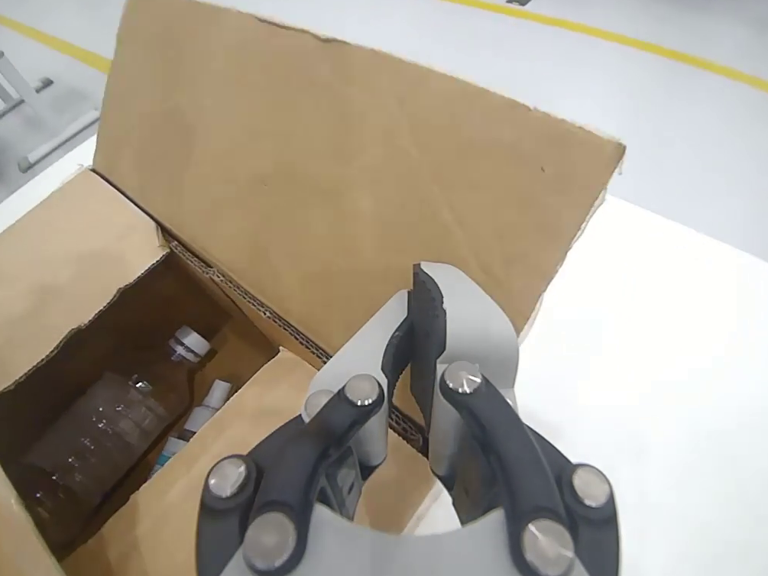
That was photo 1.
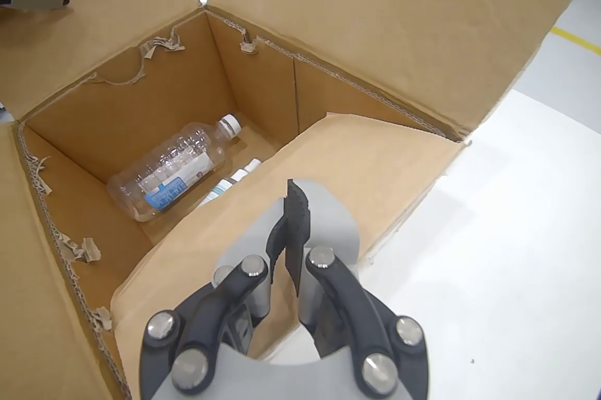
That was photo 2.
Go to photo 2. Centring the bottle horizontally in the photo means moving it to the right.
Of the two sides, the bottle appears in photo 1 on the left.
